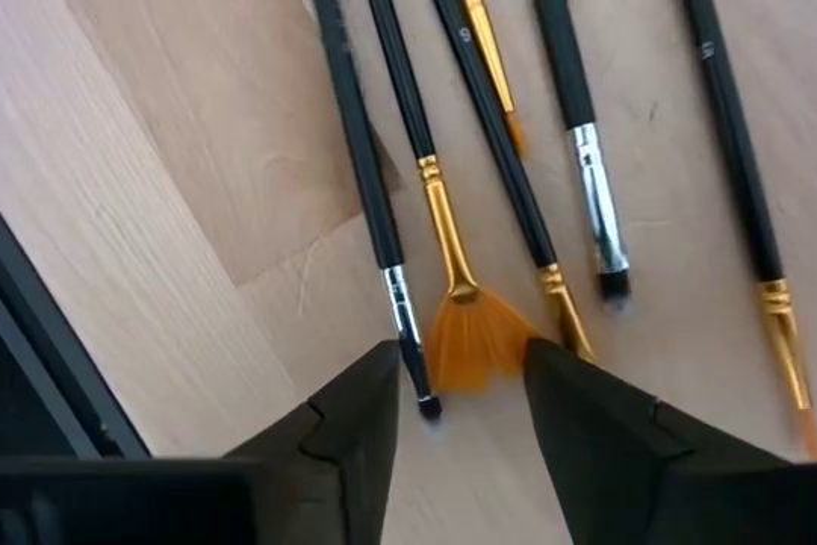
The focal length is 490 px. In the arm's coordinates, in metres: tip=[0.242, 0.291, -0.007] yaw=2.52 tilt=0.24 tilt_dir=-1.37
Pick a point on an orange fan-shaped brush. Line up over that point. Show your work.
Orange fan-shaped brush: at (466, 327)
Where the gripper would land: (460, 359)
Error right in the picture ≈ 0.001 m
Error up in the picture ≈ 0.008 m
Picture right, in the arm's axes = (cos(yaw), sin(yaw)) = (cos(2.52), sin(2.52)) = (-0.813, 0.582)
Picture up, in the arm's axes = (-sin(yaw), cos(yaw)) = (-0.582, -0.813)
Move = error right · picture right + error up · picture up = 0.001 · (-0.813, 0.582) + 0.008 · (-0.582, -0.813) = (-0.005, -0.006) m
Goal = tip + move = (0.242, 0.291) + (-0.005, -0.006) = (0.237, 0.285) m
Length of the move = √((-0.005)² + (-0.006)²) = 0.008 m
Already lined up (within 0.02 m)? 0.008 < 0.02, so yes
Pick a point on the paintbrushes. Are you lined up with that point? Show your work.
Paintbrushes: at (509, 168)
Where the gripper would land: (460, 359)
Error right in the picture ≈ 0.009 m
Error up in the picture ≈ 0.041 m
Picture right, in the arm's axes = (cos(yaw), sin(yaw)) = (cos(2.52), sin(2.52)) = (-0.813, 0.582)
Picture up, in the arm's axes = (-sin(yaw), cos(yaw)) = (-0.582, -0.813)
Move = error right · picture right + error up · picture up = 0.009 · (-0.813, 0.582) + 0.041 · (-0.582, -0.813) = (-0.031, -0.028) m
Goal = tip + move = (0.242, 0.291) + (-0.031, -0.028) = (0.211, 0.263) m
Length of the move = √((-0.031)² + (-0.028)²) = 0.042 m
Lined up (within 0.02 m)? 0.042 ≥ 0.02, so no
